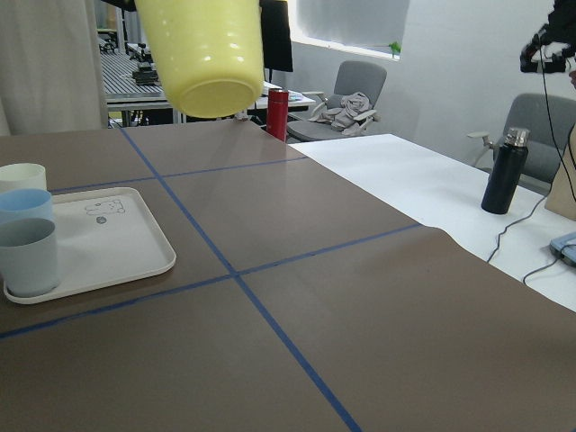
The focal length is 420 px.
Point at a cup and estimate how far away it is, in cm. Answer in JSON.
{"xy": [29, 247], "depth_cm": 49.7}
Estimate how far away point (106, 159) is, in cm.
98.9
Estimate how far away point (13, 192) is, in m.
0.605
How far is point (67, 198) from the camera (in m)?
0.782
